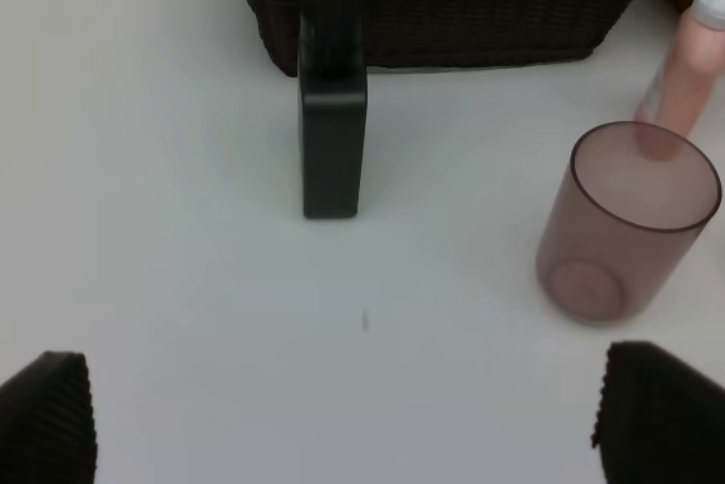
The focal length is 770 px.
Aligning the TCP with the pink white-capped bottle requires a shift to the right.
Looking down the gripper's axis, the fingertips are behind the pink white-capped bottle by 34.3 cm.
